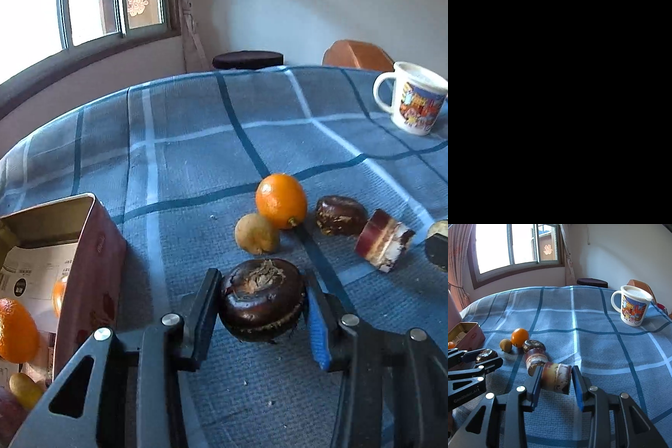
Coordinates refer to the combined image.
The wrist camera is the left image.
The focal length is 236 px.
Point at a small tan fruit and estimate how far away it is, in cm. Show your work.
Location: (255, 233)
Edge pixels: (239, 220), (273, 252)
Apparent size = sqrt((273 - 239)**2 + (252 - 220)**2) = 47 px
Actual size ~ 3.0 cm
Depth = focal length * actual size / apparent size = 236 * 3.0 / 47 = 15.1 cm
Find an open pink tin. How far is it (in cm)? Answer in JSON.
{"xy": [98, 249], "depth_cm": 11.9}
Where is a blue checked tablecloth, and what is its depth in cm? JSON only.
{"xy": [198, 142], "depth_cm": 24.7}
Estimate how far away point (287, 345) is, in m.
0.113
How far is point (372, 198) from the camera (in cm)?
18.9
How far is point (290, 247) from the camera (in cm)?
15.9
